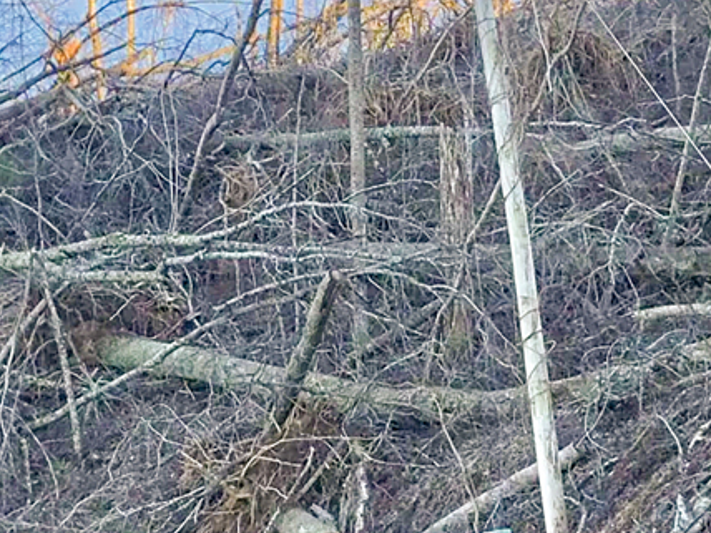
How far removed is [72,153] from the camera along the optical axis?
25.0 metres

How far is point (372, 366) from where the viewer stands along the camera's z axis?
1948cm

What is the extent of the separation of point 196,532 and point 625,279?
6.02m

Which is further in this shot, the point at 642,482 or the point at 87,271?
the point at 87,271

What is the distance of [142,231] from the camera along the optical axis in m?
22.7

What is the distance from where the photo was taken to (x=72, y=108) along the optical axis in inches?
1011

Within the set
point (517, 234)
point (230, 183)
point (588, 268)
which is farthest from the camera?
point (230, 183)

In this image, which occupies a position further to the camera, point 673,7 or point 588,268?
point 673,7

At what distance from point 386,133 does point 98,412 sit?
5.70 metres

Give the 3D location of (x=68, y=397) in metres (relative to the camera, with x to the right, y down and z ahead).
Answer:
(-3.92, 1.79, 21.33)

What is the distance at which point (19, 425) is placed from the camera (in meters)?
21.2

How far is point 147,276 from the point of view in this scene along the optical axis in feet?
69.3

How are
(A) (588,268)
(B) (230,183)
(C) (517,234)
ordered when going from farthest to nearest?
(B) (230,183), (A) (588,268), (C) (517,234)

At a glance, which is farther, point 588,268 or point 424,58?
point 424,58

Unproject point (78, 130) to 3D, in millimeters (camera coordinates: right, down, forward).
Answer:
(-4506, -2212, 25629)

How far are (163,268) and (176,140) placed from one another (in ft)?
11.8

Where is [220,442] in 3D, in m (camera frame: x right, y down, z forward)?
(-1.65, 2.14, 19.05)

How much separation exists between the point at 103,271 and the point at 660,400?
8.64 m

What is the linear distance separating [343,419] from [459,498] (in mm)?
2138

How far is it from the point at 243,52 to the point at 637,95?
5.96 m

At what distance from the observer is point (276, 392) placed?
61.4ft

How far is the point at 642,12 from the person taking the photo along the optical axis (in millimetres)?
26046

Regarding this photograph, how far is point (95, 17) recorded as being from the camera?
961 inches
